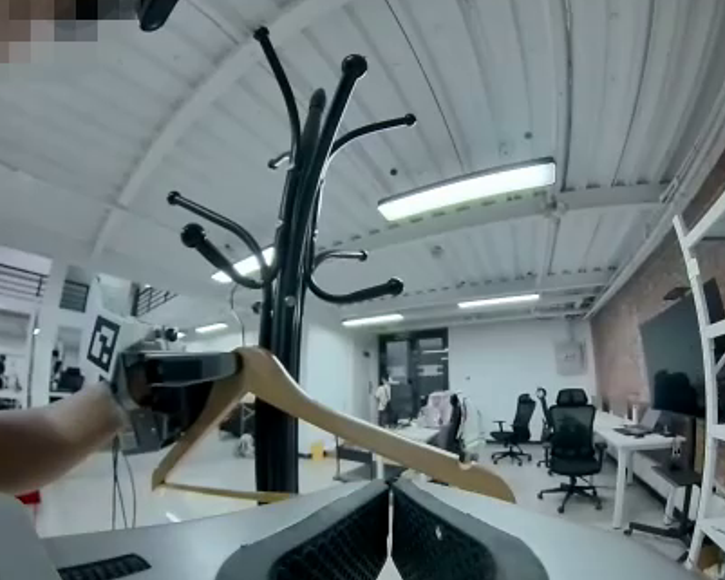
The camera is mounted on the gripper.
(1) How much is the distance from the surface at (248,228) to the rack seen at (288,308) (m)? Reply in plain English.
Solution: Around 2.95 m, point to point.
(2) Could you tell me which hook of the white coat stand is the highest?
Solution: The coat stand is black rather than white.
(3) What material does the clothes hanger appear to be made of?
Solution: Wood, with a metal hook.
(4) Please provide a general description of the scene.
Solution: The photograph shows a bright indoor workspace with a ribbed white ceiling, long light fixtures, desks and office chairs. In the foreground, a hand-held device is positioned at a clothes hanger beside a coat stand with curved hooks. A brick wall and a large dark screen are visible on the right.
(5) Depth estimate for the surface at (335,369), please. Give it in m. Reply in plain English.
Solution: 4.59 m.
(6) Which one is deeper in the image, the rack seen at (288,308) or the surface at (431,279)? Reply in plain English.
Solution: It would be the surface at (431,279).
(7) Can you tell me whether the surface at (174,277) or the surface at (579,418) is closer to the camera? Reply in plain English.
Solution: It looks like the surface at (579,418) is nearer.
